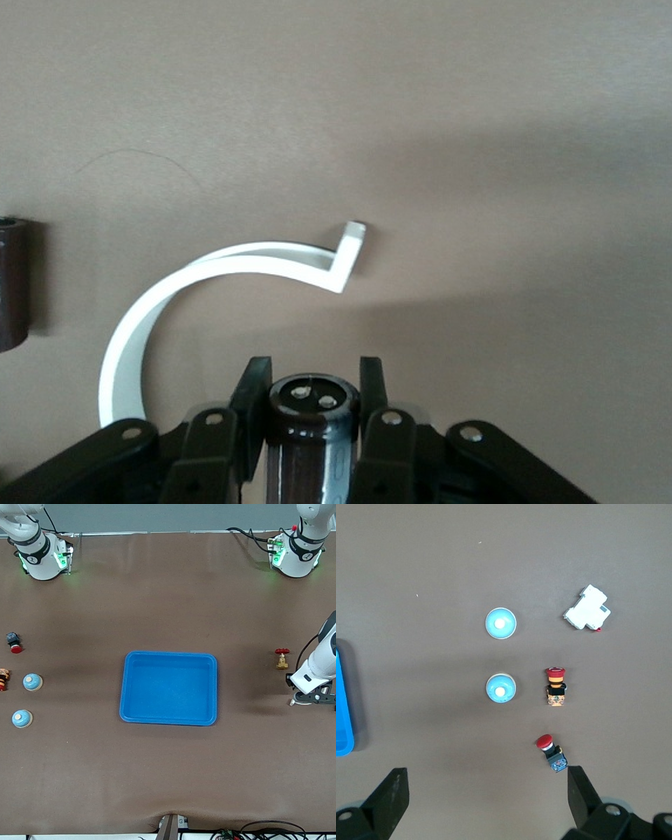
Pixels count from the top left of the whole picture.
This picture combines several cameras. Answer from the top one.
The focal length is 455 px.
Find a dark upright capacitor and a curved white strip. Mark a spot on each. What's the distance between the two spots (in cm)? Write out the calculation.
Dark upright capacitor: pixel (310, 428), depth ≈ 12.4 cm
Curved white strip: pixel (199, 274), depth ≈ 19.5 cm
Difference across the image ≈ 6.3 cm
Depth difference = 19.5 - 12.4 = 7.1 cm
Distance = √(difference across the image² + depth difference²) = √(6.3² + 7.1²) = 9.5 cm
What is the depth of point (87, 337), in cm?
23.4
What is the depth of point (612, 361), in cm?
20.9
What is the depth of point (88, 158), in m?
0.218
